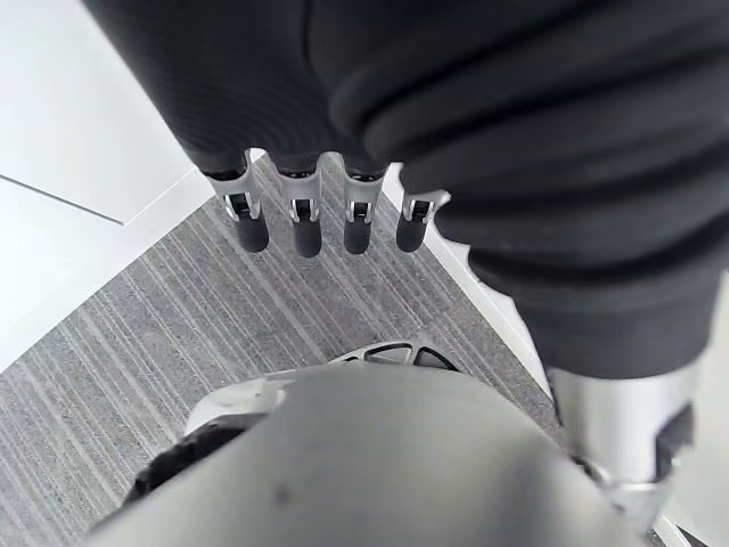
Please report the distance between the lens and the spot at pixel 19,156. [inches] Approximately 14.6in
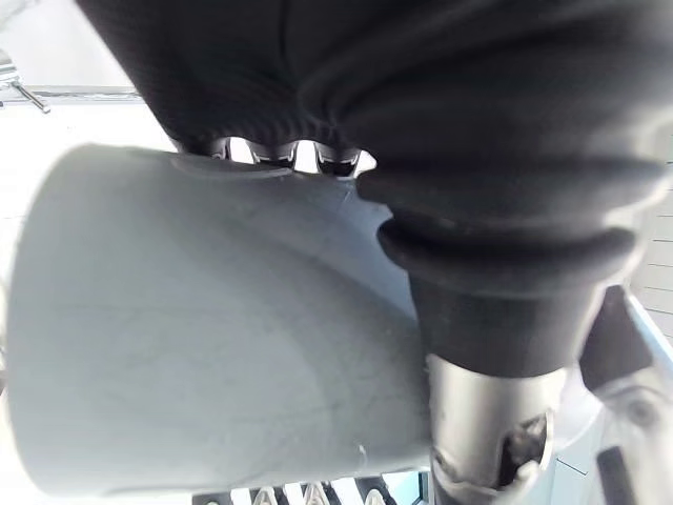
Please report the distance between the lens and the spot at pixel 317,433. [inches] Approximately 3.0in
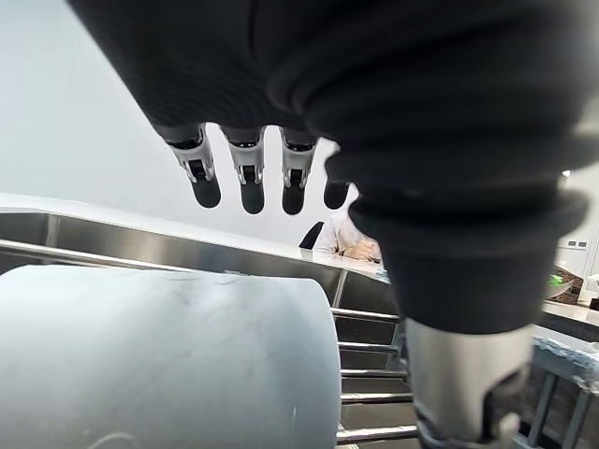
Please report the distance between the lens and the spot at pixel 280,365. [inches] Approximately 4.1in
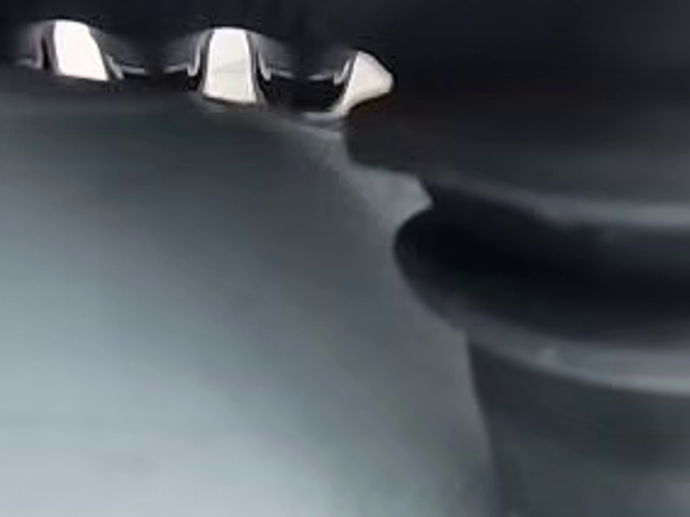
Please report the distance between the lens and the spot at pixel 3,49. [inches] Approximately 3.9in
